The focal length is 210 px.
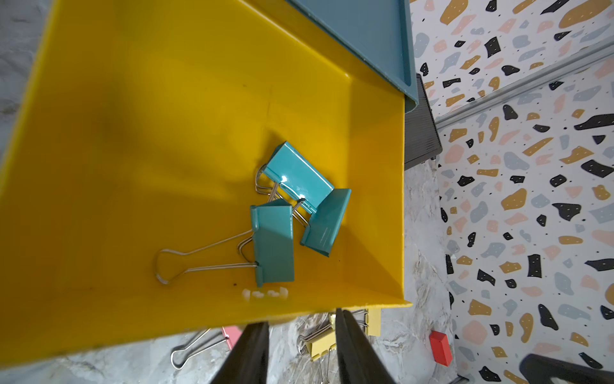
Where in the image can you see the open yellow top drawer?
[377, 199]

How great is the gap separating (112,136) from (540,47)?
79.3 centimetres

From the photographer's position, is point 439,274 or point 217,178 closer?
point 217,178

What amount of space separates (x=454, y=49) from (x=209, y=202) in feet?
2.086

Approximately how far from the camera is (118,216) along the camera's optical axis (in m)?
0.111

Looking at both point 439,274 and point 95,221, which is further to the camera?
point 439,274

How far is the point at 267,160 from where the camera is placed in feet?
0.506

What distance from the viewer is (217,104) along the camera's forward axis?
0.138 meters

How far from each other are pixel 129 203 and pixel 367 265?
16.0 cm

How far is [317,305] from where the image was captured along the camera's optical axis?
0.129m

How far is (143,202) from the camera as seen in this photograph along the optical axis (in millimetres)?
117

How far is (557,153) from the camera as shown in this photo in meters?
0.520

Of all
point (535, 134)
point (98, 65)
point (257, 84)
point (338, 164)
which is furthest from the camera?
point (535, 134)

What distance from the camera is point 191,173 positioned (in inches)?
5.11

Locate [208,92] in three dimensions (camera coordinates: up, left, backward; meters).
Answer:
(0.064, 0.060, -0.136)

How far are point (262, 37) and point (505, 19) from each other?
571 mm

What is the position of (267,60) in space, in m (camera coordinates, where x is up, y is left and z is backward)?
(0.093, 0.026, -0.153)

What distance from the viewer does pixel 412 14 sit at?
0.427 metres
